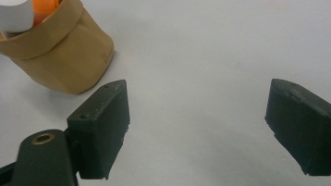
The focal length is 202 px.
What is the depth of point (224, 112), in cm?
16.4
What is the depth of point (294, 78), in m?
0.170
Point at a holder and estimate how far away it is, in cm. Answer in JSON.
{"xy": [62, 52], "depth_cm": 16.5}
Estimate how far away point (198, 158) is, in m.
0.148
